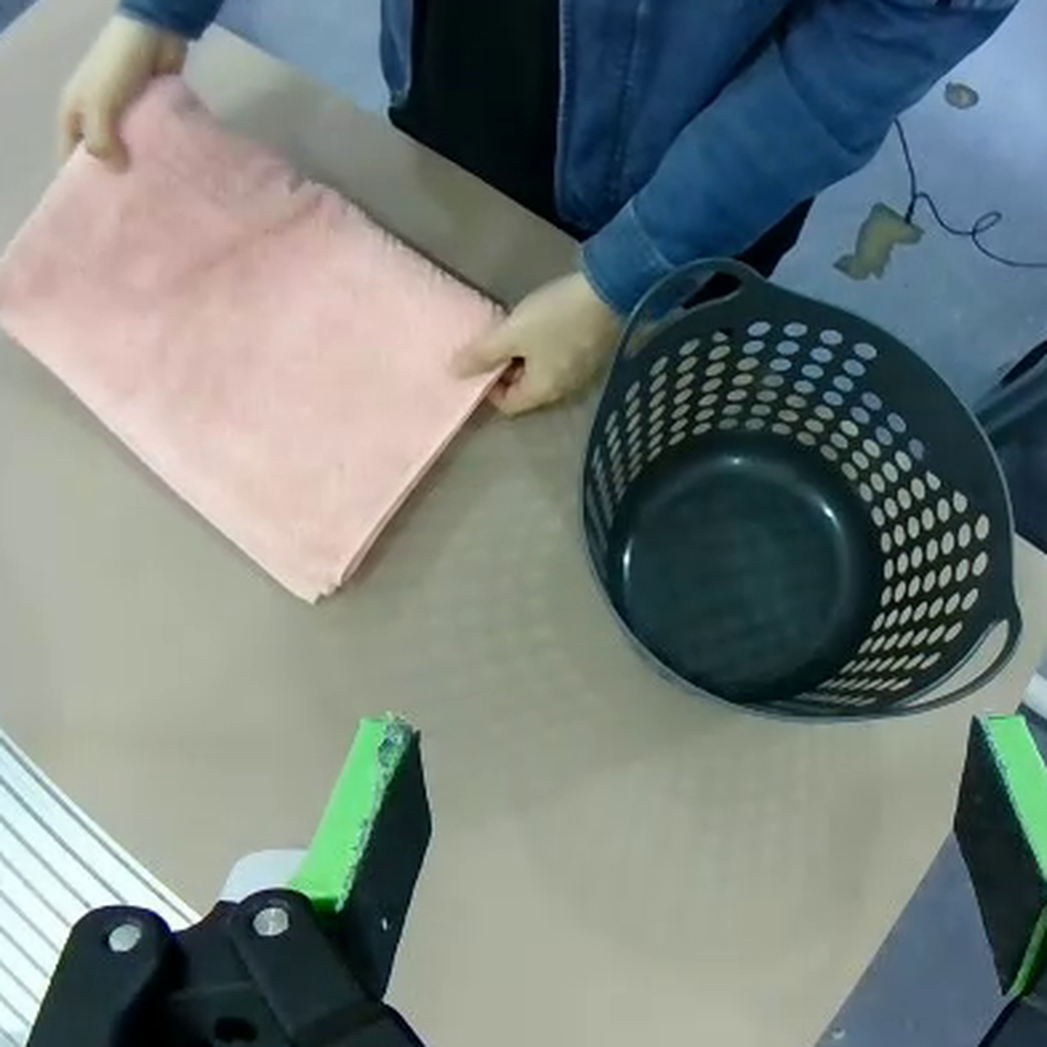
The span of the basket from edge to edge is 26.2 centimetres.
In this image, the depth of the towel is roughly 69.2 centimetres.
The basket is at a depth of 72.8 centimetres.
